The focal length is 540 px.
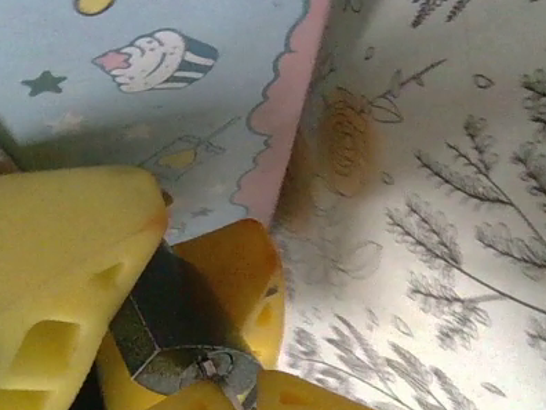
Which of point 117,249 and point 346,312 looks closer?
point 117,249

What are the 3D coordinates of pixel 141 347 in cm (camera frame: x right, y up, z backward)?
(-2.2, -2.3, -8.7)

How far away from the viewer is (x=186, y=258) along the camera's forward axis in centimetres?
11.1

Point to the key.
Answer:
(224,373)

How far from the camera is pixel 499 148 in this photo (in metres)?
0.10

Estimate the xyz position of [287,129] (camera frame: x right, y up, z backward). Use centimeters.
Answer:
(0.3, 1.7, -12.4)

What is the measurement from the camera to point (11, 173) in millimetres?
93

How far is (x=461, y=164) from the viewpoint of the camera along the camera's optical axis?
108 millimetres

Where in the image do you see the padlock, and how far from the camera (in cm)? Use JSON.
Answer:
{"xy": [168, 332], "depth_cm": 8.9}

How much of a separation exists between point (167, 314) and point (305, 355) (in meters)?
0.12

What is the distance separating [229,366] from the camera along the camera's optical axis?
0.10m

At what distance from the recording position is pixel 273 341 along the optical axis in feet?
0.41

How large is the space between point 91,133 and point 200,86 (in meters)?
0.02

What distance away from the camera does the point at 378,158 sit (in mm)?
133

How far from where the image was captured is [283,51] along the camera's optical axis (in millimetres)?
98

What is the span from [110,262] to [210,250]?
3.0 centimetres

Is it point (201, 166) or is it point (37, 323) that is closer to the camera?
point (37, 323)

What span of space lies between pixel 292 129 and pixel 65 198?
56 mm

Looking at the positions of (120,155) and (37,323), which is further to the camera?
(120,155)
